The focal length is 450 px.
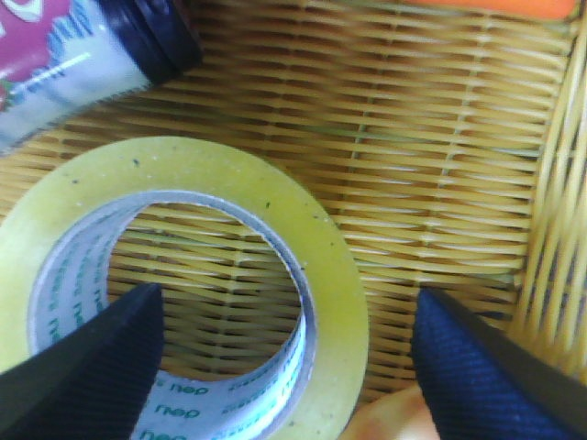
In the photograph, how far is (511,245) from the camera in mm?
179

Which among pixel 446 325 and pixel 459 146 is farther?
pixel 459 146

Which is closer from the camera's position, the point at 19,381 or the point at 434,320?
the point at 19,381

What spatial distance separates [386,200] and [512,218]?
4.9 centimetres

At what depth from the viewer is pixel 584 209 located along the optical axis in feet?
0.523

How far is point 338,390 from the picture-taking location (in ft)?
0.433

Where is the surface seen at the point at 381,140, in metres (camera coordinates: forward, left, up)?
(0.177, -0.035, 0.027)

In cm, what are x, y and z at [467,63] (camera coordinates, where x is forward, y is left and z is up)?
(17.1, -6.6, 5.5)

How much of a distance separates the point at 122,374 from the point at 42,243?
2.57 inches

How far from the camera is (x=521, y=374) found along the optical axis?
0.070m

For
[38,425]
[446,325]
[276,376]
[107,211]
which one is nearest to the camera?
[38,425]

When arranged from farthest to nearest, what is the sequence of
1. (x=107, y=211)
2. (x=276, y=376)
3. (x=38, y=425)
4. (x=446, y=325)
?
(x=276, y=376) > (x=107, y=211) > (x=446, y=325) > (x=38, y=425)

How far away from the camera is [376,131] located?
17.6 cm

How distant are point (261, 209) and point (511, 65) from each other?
0.114 meters

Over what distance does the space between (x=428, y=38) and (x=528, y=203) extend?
74 millimetres

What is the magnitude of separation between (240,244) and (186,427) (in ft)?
0.220

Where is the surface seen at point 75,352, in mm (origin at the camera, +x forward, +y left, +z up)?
(83, 39, -26)

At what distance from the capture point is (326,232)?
5.09 inches

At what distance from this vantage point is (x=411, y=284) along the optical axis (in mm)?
181

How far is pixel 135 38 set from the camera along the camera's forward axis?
0.436ft

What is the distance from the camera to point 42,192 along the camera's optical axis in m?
0.130

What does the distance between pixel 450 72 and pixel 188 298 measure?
0.136 metres

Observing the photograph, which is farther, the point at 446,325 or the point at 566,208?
the point at 566,208
